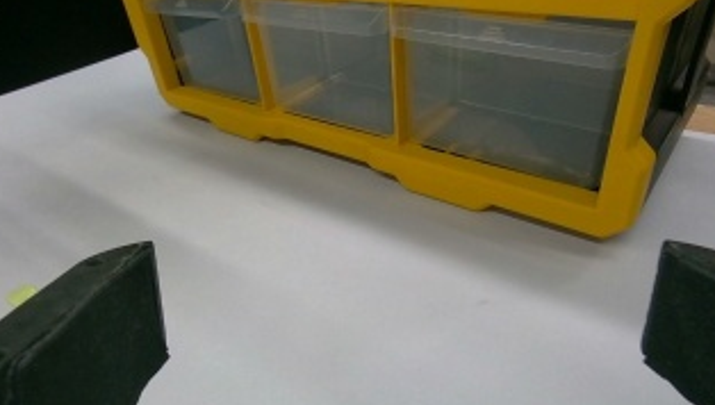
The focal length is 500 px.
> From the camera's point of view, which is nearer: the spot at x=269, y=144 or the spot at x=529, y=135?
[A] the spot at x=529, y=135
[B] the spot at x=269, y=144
A
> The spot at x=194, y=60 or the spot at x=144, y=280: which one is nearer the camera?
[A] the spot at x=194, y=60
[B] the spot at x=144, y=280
B
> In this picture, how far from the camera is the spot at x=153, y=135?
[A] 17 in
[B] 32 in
A
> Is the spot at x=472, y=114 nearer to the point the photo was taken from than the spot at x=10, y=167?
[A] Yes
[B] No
A
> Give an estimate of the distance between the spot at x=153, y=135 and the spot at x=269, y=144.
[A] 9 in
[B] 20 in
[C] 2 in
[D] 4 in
D
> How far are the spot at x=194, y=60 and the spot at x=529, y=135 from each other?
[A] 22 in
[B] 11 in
B
